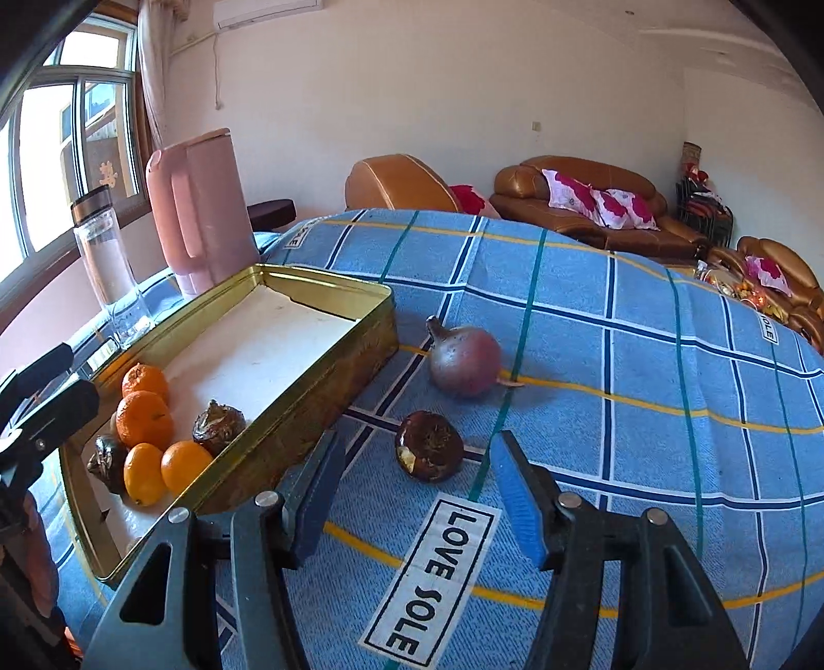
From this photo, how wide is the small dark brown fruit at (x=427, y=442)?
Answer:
About 3.9 centimetres, judging by the image.
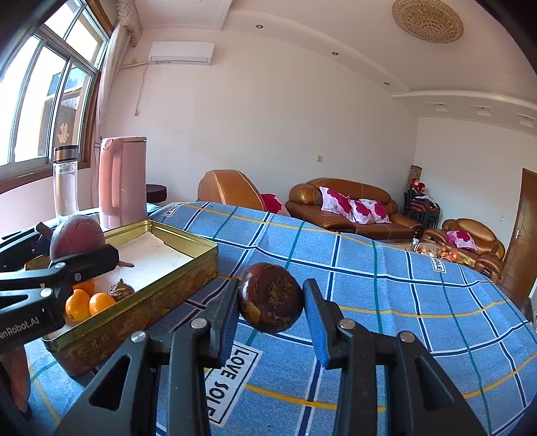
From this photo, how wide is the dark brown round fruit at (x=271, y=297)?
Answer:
About 3.8 centimetres, judging by the image.
